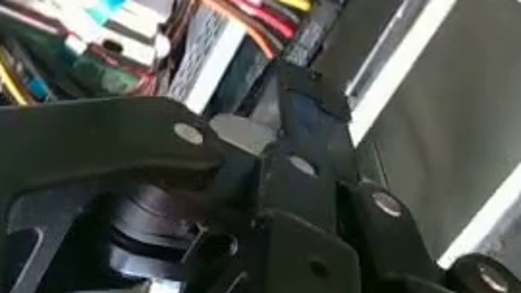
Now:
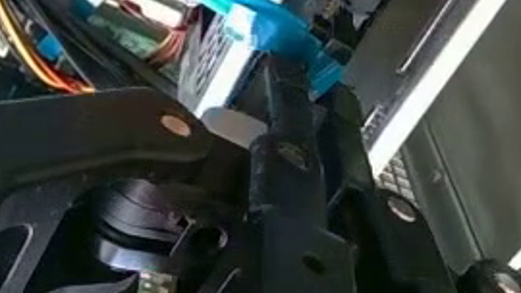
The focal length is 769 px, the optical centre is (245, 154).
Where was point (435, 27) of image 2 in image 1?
[349, 93]
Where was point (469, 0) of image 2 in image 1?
[376, 72]
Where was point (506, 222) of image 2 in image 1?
[434, 246]
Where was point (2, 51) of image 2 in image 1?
out of view
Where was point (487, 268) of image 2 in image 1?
on the gripper
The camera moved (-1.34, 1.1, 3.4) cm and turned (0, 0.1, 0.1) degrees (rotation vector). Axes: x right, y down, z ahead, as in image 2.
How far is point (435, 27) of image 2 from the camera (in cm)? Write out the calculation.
Match in image 1: (349, 93)
Lens distortion: small
Corrected for the turn = (349, 93) rotated by (0, -0.1, -0.1) degrees = (348, 93)
Parallax in x = 348 - 435 = -87 px
Pixels from centre = 348 - 245 = 103 px
Depth = (focal length * move right - pixels from centre * move ahead) / parallax = (769 * (-1.34) - 103 * 3.4) / (-87) = (-1030.46 - 350.2) / (-87) = -1380.66 / (-87) = 15.9 cm
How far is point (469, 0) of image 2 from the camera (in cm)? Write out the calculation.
Match in image 1: (376, 72)
Lens distortion: small
Corrected for the turn = (376, 72) rotated by (0, -0.1, -0.1) degrees = (374, 72)
Parallax in x = 374 - 469 = -95 px
Pixels from centre = 374 - 245 = 129 px
Depth = (focal length * move right - pixels from centre * move ahead) / parallax = (769 * (-1.34) - 129 * 3.4) / (-95) = (-1030.46 - 438.6) / (-95) = -1469.06 / (-95) = 15.5 cm
